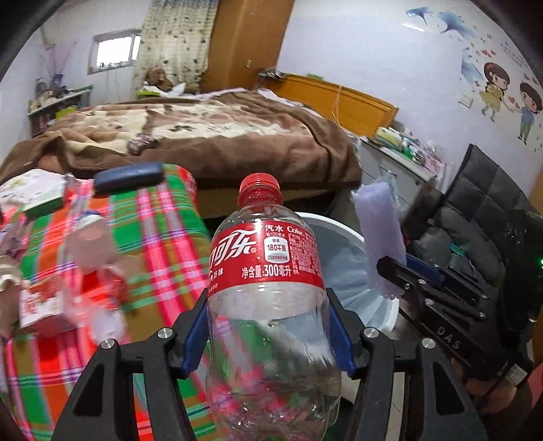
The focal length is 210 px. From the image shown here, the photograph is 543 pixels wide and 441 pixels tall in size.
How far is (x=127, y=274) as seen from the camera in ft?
0.64

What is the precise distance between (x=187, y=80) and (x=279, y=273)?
2790 mm

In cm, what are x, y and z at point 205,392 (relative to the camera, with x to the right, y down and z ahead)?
(-5.4, 13.1, 13.4)

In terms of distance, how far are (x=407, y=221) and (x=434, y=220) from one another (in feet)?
0.54

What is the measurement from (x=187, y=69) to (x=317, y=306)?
2819 mm

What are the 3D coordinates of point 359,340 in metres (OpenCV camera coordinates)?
(0.037, 0.041, 0.072)

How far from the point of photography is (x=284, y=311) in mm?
81

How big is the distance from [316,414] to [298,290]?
5.6 centimetres

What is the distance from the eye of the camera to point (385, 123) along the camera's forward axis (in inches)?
39.87

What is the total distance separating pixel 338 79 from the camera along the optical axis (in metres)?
1.23

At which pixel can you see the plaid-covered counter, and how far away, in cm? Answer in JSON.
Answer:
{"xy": [163, 237], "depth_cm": 24.4}

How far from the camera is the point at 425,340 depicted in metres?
0.06

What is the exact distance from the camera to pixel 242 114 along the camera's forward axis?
3.679 feet

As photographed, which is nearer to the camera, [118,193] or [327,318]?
[327,318]

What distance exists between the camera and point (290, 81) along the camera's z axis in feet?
4.94

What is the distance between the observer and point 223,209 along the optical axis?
71.9cm

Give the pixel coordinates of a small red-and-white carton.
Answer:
(41, 305)

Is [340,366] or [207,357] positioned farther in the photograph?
[207,357]
